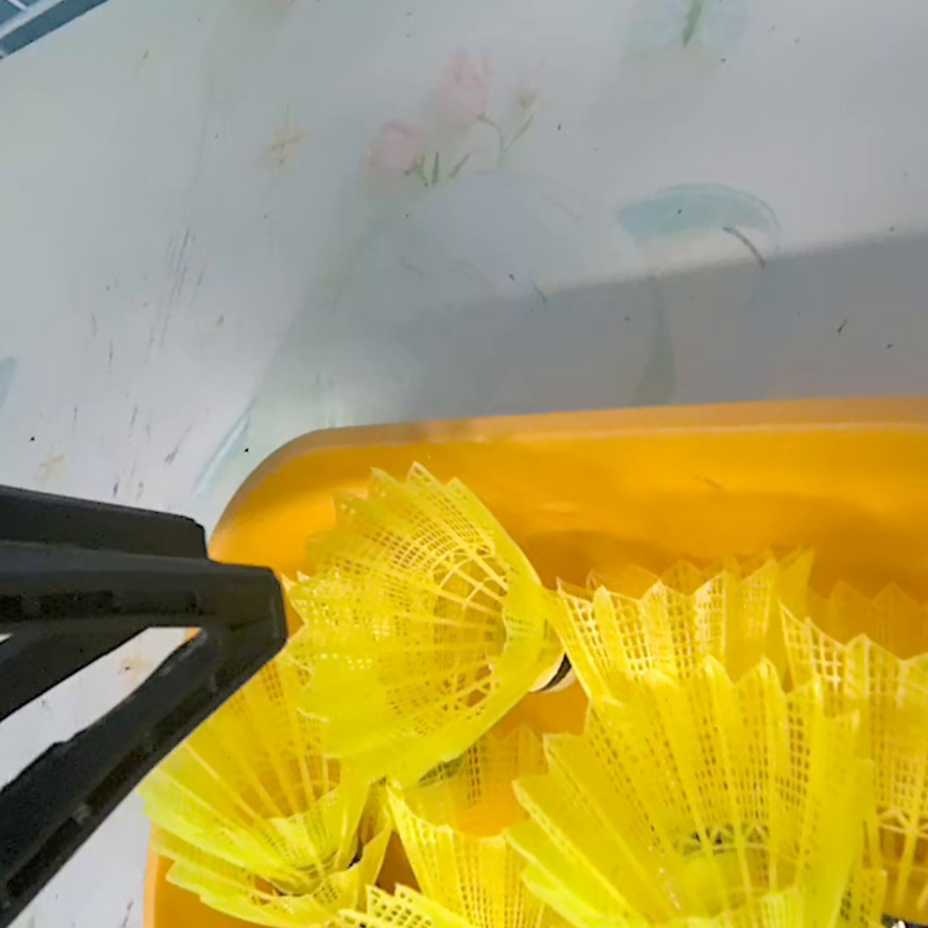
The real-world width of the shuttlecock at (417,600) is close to 6.2 cm.
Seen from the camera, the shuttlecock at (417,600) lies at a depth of 22.4 cm.
